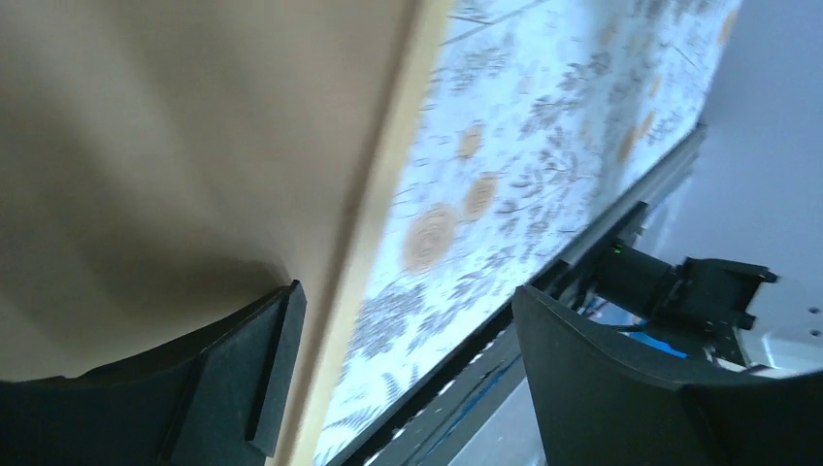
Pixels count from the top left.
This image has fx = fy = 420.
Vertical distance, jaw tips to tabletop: 3.9 centimetres
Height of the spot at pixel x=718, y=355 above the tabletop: 13.6 centimetres
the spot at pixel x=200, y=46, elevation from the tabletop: 0.0 centimetres
